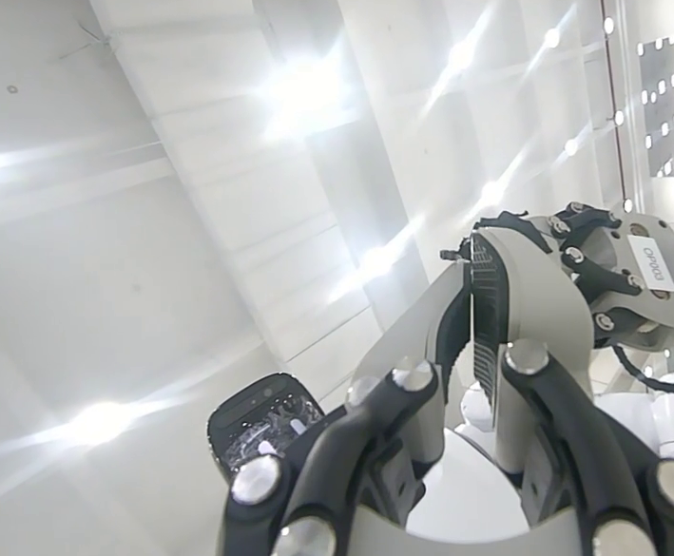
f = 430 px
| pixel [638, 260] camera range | 0.18 m |
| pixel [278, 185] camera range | 5.43 m |
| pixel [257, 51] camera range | 5.08 m |
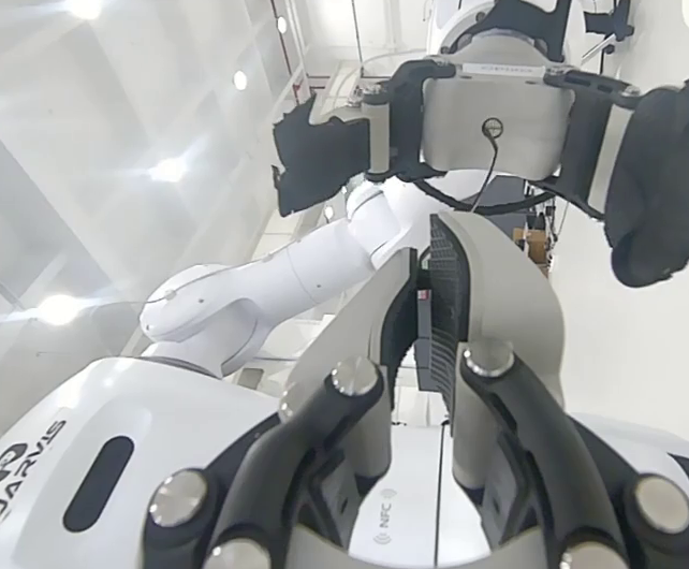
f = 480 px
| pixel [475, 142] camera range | 0.21 m |
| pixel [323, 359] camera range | 0.10 m |
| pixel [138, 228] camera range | 5.64 m |
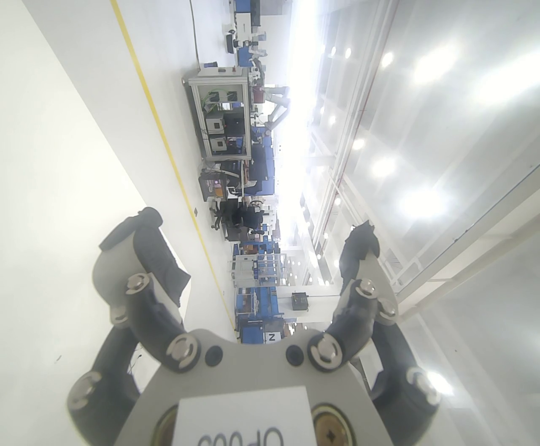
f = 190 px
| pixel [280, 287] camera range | 7.13 m |
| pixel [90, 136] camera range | 0.39 m |
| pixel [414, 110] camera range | 4.40 m |
